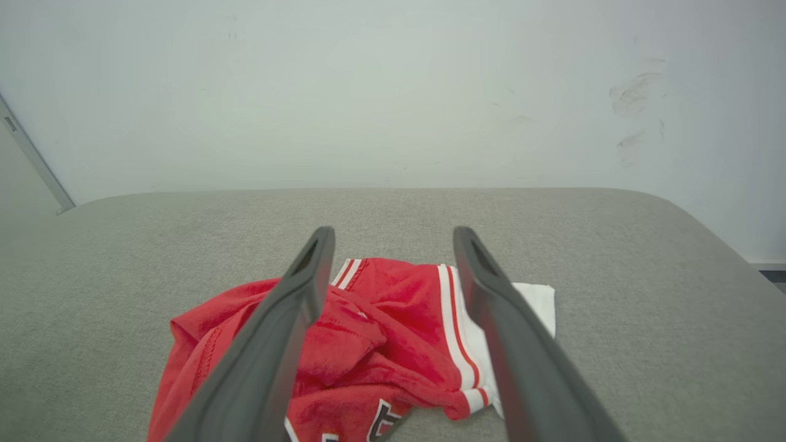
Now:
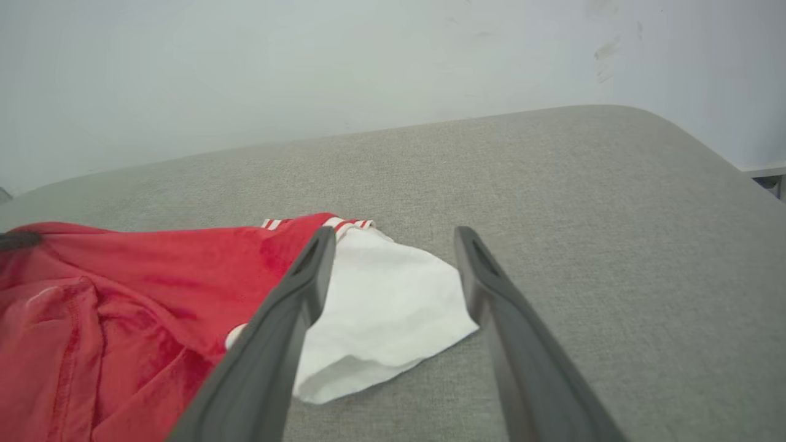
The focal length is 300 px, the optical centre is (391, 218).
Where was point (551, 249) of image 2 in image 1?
[575, 316]
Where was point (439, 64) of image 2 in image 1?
[478, 137]
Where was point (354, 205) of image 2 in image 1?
[403, 254]
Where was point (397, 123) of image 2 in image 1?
[434, 183]
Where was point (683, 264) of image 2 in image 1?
[692, 343]
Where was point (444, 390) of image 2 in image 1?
[480, 426]
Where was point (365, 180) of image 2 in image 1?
[412, 234]
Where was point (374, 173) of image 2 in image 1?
[420, 228]
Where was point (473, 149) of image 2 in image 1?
[508, 218]
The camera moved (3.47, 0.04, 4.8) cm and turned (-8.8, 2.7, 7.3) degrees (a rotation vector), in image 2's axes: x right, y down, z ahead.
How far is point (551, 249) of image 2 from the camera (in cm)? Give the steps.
Match in image 1: (575, 316)
Lens distortion: small
With the camera's turn undone = (575, 316) rotated by (8.8, -2.7, -7.3) degrees = (558, 244)
Parallax in x = 558 - 551 = 7 px, too small to triangulate
Depth: about 22.6 cm
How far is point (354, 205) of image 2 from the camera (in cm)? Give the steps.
Match in image 1: (403, 254)
Lens distortion: small
With the camera's turn undone = (403, 254) rotated by (8.8, -2.7, -7.3) degrees = (390, 207)
Parallax in x = 390 - 354 = 36 px
Pixels from centre = 390 - 391 = -1 px
Depth = (focal length * move right - pixels from centre * move ahead) / parallax = (300 * 3.47 - (-1) * 4.8) / 36 = (1041 - (-4.8)) / 36 = 1045.8 / 36 = 29.0 cm
